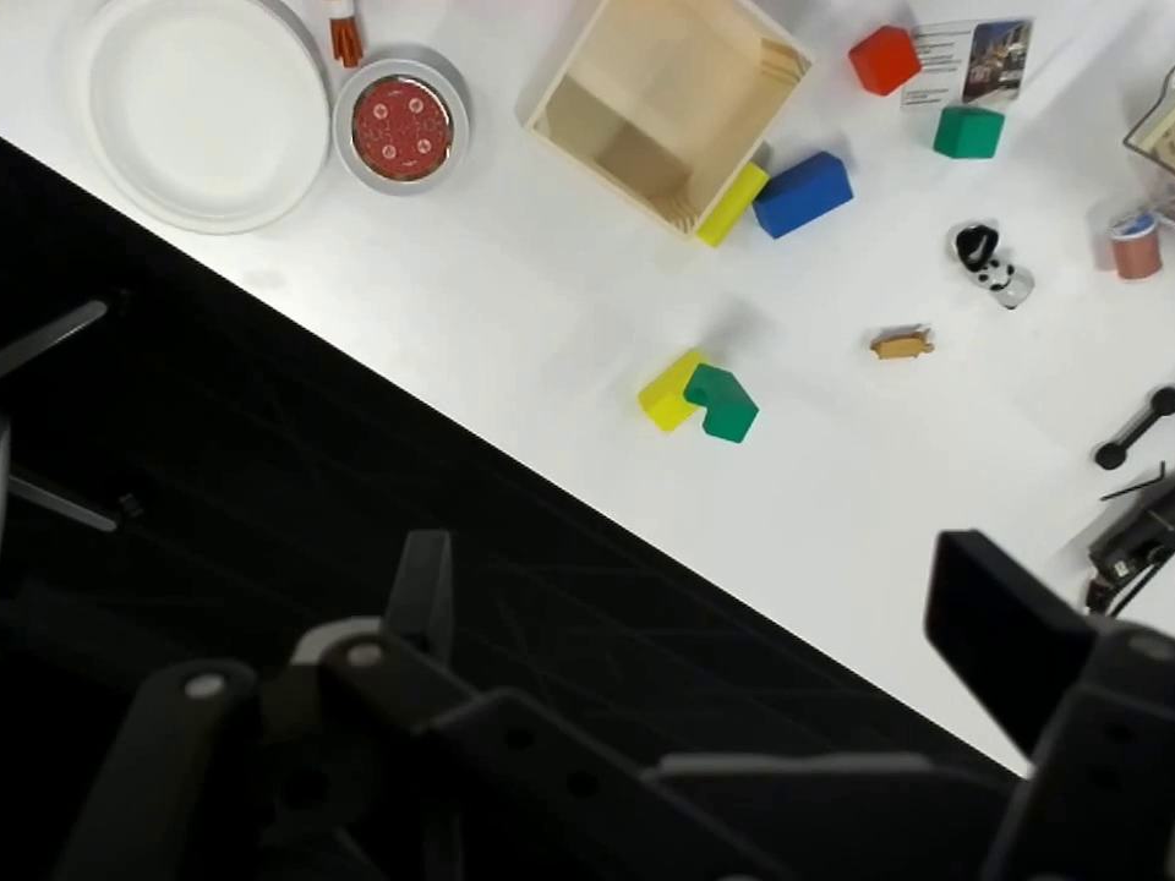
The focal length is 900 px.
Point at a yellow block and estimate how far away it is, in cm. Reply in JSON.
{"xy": [748, 185], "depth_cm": 60.6}
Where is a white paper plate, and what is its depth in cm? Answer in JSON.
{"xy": [200, 77], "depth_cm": 55.4}
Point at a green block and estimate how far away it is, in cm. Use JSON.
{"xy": [716, 393], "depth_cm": 63.7}
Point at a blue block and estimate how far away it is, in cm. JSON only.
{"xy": [808, 191], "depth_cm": 61.0}
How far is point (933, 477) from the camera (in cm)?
78.8
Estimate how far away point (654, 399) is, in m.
0.692
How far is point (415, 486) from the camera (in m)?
1.568
